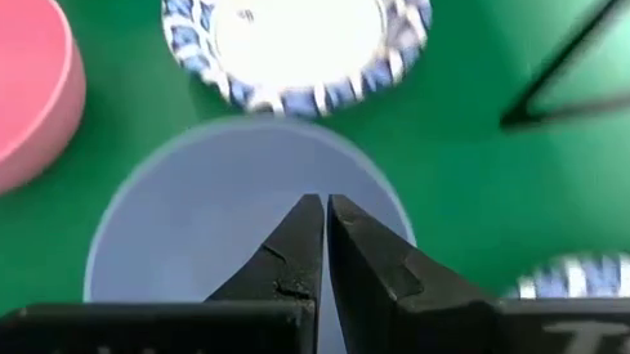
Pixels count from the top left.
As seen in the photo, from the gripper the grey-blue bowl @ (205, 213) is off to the left.
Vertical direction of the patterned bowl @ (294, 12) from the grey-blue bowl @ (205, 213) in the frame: up
